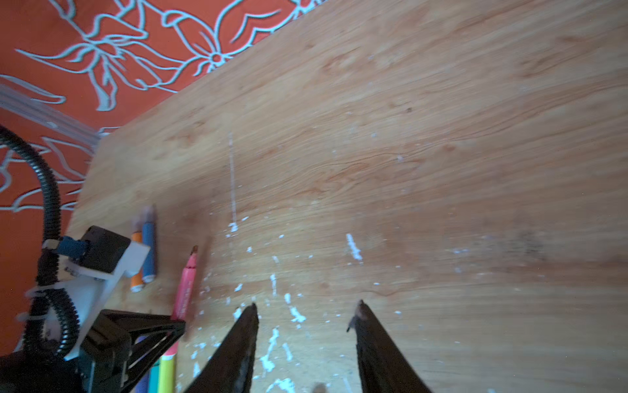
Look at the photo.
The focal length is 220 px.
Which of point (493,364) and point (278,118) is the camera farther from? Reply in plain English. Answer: I think point (278,118).
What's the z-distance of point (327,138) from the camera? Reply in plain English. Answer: The depth is 294mm.
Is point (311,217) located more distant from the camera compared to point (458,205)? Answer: yes
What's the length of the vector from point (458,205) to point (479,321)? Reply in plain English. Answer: It comes to 88mm.
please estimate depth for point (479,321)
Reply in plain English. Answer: The camera is 170mm from point (479,321).
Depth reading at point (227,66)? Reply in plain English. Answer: Estimated at 480mm.
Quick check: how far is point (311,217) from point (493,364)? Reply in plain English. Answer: Estimated: 189mm.
